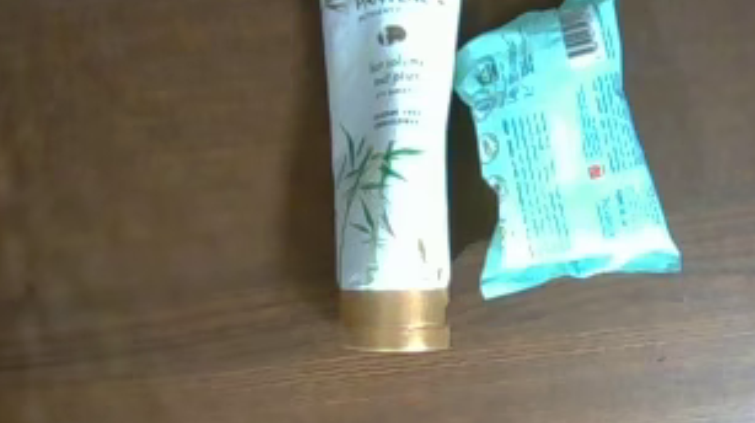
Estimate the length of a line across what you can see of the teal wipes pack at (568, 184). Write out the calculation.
Real size ≈ 11.2 cm
Edge pixels: (544, 14), (581, 277)
Apparent size = √((581 - 544)² + (277 - 14)²) = 266 px
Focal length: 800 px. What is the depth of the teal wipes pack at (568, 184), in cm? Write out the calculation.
Depth = focal length · real size / apparent size = 800 · 11.2 / 266 = 33.7 cm
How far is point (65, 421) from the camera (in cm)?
38.8
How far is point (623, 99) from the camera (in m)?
0.330
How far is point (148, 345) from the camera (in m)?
0.382
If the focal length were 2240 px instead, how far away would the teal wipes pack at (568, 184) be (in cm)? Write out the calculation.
Depth = focal length · real size / apparent size = 2240 · 11.2 / 266 = 94.3 cm
